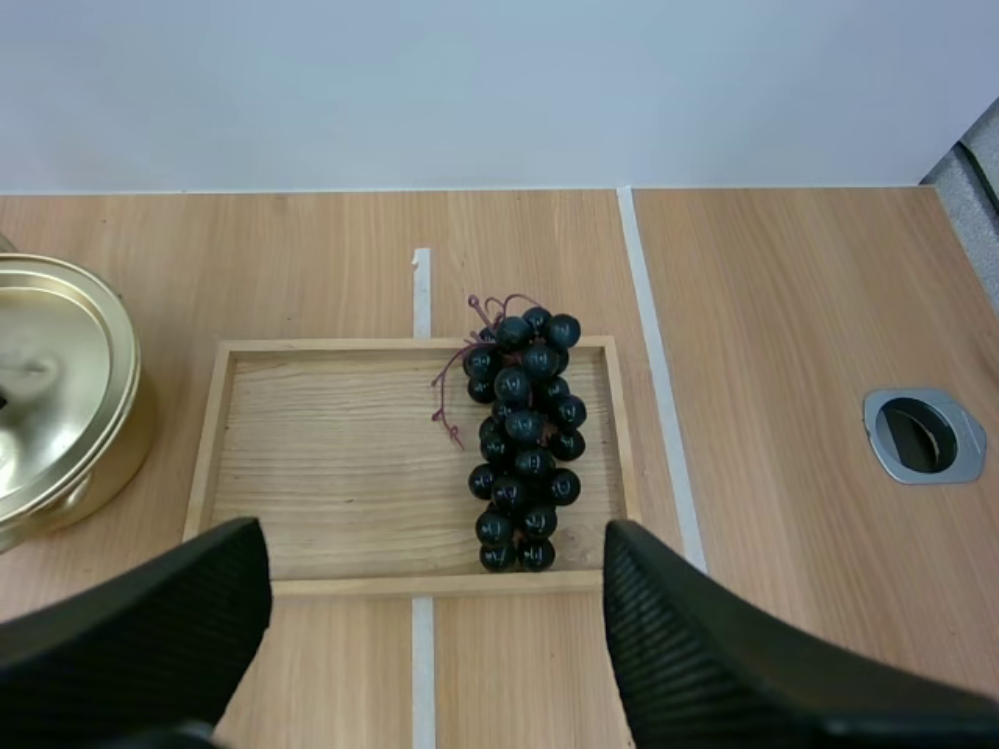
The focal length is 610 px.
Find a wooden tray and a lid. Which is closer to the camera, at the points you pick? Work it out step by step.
Wooden tray: at (323, 445), depth ≈ 37.9 cm
Lid: at (67, 339), depth ≈ 33.5 cm
Comparison: 33.5 < 37.9
Closer to the camera: lid
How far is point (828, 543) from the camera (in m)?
0.38
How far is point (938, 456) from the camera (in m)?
0.40
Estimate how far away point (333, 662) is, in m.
0.33
